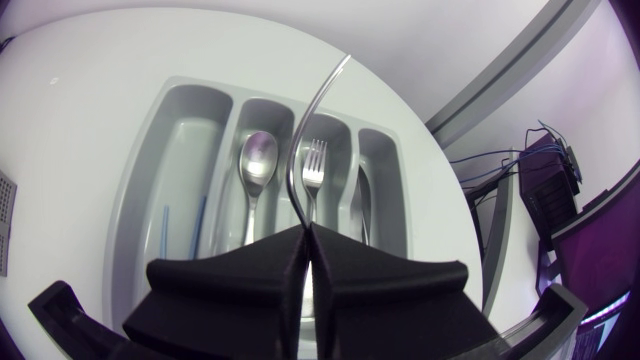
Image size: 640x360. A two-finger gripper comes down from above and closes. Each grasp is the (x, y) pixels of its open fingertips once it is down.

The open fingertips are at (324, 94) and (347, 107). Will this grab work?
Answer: No

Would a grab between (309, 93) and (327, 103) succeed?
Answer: Yes

